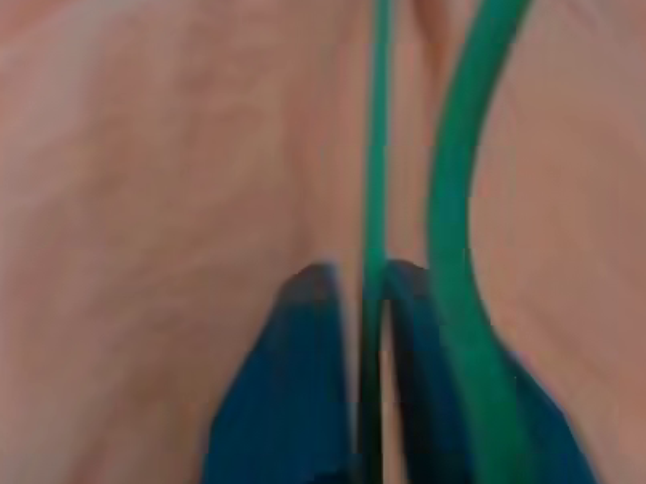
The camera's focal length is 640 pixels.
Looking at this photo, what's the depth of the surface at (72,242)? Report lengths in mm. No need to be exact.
159 mm
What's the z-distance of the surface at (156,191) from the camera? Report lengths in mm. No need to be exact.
171 mm
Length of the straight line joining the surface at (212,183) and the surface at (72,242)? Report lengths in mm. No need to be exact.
40 mm
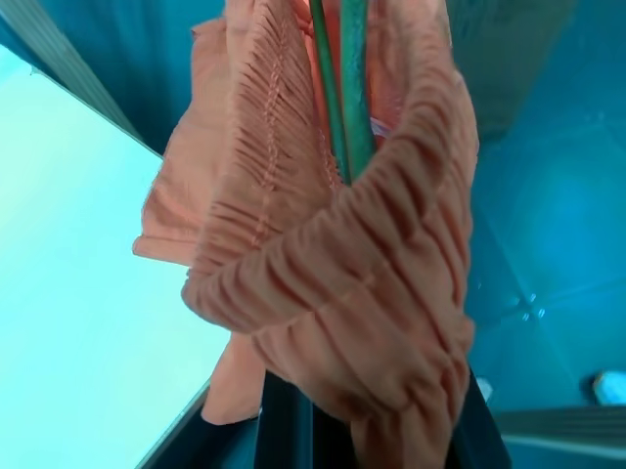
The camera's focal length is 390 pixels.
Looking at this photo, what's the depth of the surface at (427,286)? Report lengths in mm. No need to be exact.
69 mm
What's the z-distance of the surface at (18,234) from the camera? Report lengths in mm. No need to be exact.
387 mm
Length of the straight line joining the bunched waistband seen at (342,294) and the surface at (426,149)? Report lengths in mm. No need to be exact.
31 mm
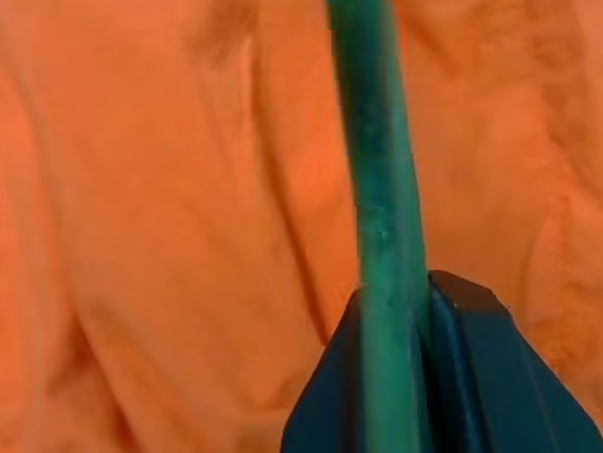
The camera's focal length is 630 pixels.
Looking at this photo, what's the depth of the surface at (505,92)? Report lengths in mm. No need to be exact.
128 mm
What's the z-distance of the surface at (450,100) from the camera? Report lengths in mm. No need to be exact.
128 mm
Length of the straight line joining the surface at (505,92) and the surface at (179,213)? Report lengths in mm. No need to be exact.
74 mm
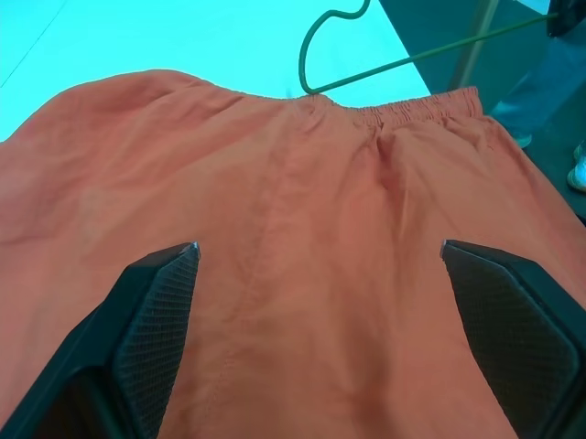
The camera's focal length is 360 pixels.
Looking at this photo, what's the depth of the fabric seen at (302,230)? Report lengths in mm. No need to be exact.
182 mm
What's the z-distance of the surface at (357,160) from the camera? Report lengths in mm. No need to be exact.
218 mm
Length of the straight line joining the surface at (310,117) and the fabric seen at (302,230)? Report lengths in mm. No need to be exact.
87 mm
